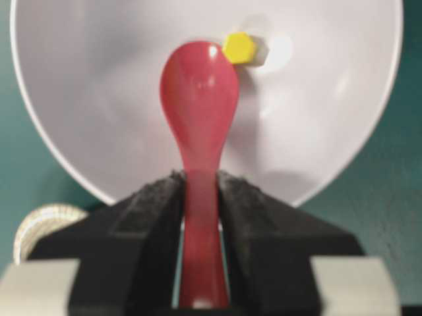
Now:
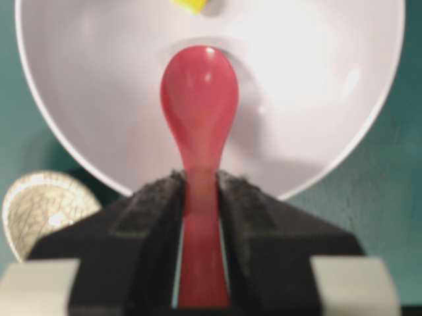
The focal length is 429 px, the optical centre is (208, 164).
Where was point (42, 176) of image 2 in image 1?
[52, 209]
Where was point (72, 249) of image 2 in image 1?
on the gripper
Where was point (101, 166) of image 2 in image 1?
[95, 184]
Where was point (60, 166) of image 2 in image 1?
[73, 204]
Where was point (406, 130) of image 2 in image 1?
out of view
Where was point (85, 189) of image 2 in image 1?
hidden
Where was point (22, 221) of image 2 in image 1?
hidden
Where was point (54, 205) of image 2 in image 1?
hidden
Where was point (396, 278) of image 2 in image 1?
out of view
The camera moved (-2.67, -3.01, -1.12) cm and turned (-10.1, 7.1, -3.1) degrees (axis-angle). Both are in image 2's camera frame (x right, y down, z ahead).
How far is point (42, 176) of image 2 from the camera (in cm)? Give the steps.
Same point in image 1: (52, 209)
Lens distortion: small
Without the rotation = (52, 209) rotated by (10.1, -7.1, 3.1) degrees = (-11, 123)
Parallax in x = -11 - 42 = -53 px
Pixels from centre = -11 - 208 = -219 px
Depth = (focal length × move right - pixels from centre × move ahead) / parallax = (429 × (-2.67) - (-219) × (-1.12)) / (-53) = (-1145.43 - 245.28) / (-53) = -1390.71 / (-53) = 26.2 cm
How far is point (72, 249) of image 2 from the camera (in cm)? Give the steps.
Same point in image 1: it moves with the camera, so can't triangulate
Depth ≈ 7.9 cm
